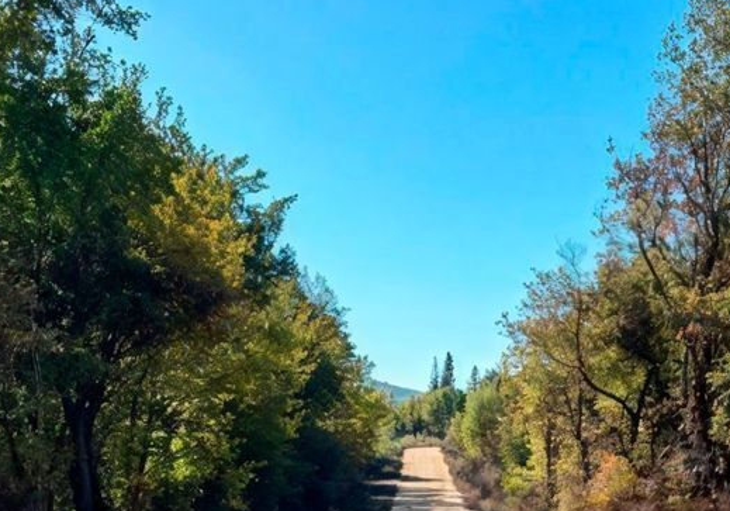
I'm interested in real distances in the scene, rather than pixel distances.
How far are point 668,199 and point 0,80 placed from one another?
44.6 feet

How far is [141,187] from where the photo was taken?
18.1m

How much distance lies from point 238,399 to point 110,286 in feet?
30.4

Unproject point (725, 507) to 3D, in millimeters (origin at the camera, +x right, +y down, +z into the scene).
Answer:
(7102, 4948, 17031)

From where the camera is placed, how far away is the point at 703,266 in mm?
20386

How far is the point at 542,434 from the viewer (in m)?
38.9

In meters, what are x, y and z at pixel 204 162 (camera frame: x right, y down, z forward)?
(-4.36, -2.42, 26.89)

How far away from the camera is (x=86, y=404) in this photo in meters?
18.6

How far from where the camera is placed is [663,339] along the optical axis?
22835 millimetres

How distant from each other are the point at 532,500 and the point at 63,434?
2583 centimetres

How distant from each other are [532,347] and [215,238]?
12.4 meters

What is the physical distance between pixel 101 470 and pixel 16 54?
32.6 ft

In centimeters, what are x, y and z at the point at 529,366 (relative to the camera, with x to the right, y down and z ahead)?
(583, 396, 3181)

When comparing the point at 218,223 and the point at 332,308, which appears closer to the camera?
the point at 218,223

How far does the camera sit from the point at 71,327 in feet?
57.5

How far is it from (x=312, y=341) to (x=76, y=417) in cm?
2135

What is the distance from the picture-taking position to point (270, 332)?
2644 cm

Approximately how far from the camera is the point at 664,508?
60.0 ft

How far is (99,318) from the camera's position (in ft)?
58.3
